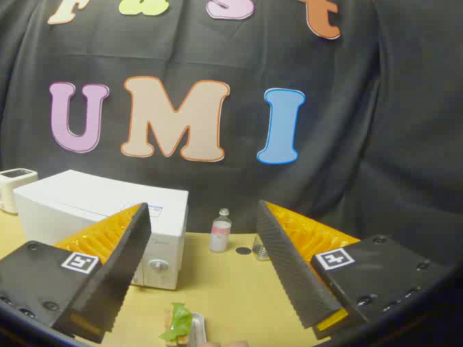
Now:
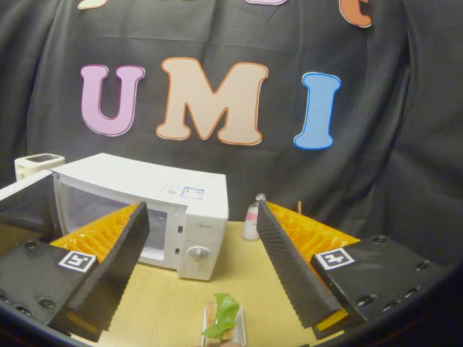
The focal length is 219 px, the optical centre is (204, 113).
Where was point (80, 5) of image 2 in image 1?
[50, 20]
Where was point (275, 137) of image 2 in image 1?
[237, 153]
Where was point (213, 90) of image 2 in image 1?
[175, 108]
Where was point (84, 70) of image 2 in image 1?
[53, 88]
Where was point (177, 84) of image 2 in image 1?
[139, 102]
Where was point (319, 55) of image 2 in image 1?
[283, 70]
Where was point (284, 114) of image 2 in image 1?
[246, 130]
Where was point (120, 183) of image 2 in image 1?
[87, 200]
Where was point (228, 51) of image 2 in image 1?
[190, 68]
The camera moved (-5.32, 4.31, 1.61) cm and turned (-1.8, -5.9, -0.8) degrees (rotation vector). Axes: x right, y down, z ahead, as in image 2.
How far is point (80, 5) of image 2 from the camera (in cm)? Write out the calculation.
Same point in image 1: (50, 20)
Lens distortion: too large to triangulate
Estimated depth ≈ 76.3 cm
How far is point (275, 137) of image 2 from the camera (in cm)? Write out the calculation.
Same point in image 1: (237, 153)
Lens distortion: too large to triangulate
Estimated depth ≈ 72.3 cm
